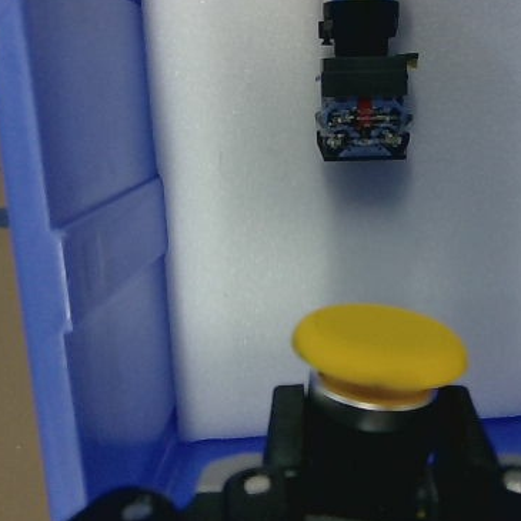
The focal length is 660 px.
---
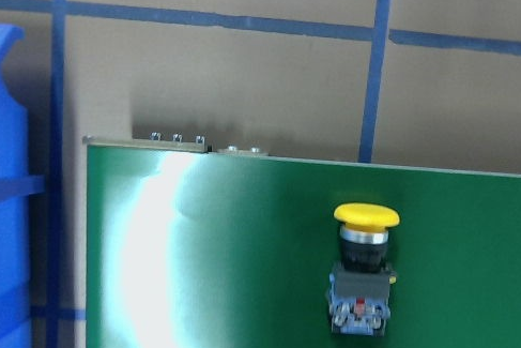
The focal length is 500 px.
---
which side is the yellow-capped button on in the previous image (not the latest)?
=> right
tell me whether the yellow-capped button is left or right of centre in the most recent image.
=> right
